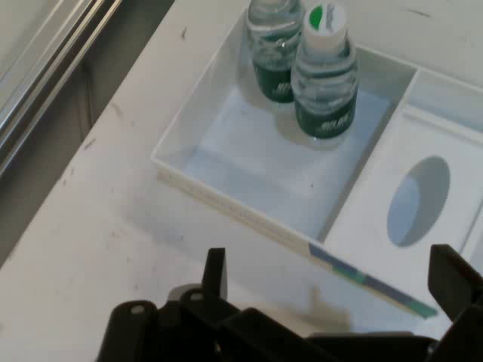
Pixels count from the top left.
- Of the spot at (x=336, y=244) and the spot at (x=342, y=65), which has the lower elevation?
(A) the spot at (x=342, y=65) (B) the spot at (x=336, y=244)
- (B)
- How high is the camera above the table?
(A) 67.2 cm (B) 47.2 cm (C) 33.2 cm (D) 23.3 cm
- (B)
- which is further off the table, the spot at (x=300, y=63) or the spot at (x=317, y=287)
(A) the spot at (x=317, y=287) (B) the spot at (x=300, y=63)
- (B)
